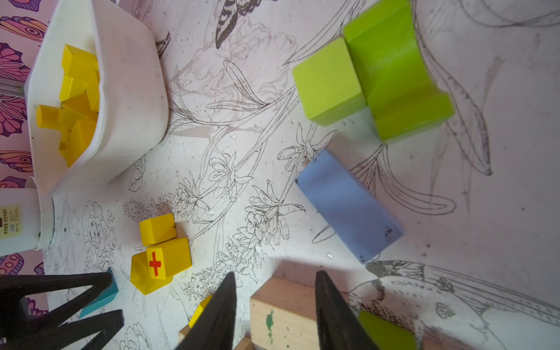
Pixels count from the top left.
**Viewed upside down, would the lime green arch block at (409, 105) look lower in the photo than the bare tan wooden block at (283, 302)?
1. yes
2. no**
1

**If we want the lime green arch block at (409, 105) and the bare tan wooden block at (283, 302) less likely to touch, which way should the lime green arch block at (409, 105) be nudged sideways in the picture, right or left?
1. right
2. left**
1

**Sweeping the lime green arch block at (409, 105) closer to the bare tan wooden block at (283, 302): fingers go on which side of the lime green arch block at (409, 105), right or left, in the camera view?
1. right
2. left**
1

